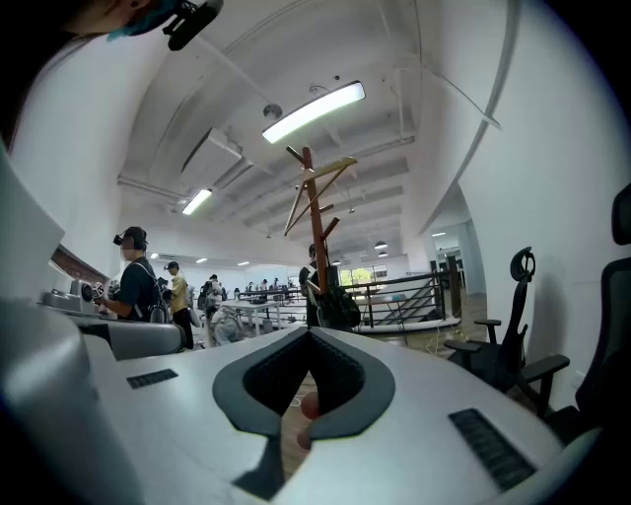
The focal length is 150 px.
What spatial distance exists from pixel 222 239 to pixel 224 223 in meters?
0.51

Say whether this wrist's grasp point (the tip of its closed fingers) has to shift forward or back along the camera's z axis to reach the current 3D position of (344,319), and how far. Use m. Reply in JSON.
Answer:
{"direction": "forward", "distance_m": 0.239}

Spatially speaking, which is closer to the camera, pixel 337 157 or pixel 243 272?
pixel 337 157

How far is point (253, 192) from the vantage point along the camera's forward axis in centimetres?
314.5

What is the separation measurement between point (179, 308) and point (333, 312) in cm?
288.3

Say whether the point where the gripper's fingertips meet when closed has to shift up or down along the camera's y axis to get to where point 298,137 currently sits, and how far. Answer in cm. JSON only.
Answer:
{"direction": "up", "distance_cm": 186.3}

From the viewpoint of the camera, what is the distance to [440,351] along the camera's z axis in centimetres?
134.9

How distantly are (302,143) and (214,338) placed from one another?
13.271 feet

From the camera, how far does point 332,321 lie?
1.163ft

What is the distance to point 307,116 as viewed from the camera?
4.074ft

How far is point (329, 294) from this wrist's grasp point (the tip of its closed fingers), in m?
0.29

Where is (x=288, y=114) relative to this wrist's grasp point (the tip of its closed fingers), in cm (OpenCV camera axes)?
(-26.6, -145.7, 109.1)

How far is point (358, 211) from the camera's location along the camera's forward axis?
449.5 cm

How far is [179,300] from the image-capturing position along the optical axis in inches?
76.01

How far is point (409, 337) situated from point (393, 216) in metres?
3.72

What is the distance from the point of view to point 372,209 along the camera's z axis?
441.4 centimetres

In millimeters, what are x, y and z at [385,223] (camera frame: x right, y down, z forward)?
(2448, -985, 4822)

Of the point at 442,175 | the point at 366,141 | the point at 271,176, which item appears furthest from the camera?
the point at 271,176

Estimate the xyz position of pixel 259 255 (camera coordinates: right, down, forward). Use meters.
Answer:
(-1.715, 0.126, 4.465)

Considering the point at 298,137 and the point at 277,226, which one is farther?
the point at 277,226

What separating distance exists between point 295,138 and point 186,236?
12.068ft

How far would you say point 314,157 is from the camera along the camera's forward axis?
2.45 m

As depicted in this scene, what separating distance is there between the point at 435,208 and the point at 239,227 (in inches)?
197.38

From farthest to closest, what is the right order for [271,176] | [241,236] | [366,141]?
[241,236] → [271,176] → [366,141]

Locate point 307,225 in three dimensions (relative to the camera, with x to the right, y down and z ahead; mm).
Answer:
(-268, -891, 4948)

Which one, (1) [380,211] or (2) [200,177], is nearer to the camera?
(2) [200,177]

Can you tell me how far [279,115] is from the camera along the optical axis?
1223 mm
